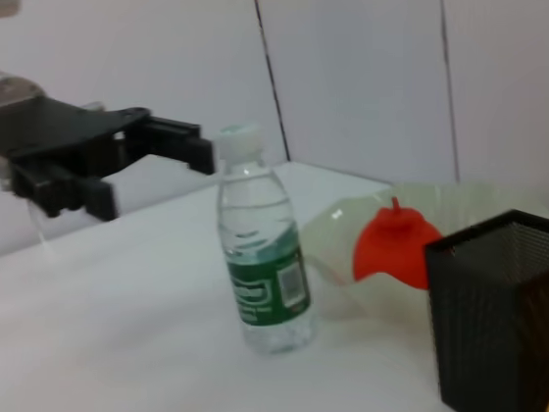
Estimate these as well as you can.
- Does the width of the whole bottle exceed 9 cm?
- Nope
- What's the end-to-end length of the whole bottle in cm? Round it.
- Approximately 18 cm
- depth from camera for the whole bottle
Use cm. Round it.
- Approximately 44 cm
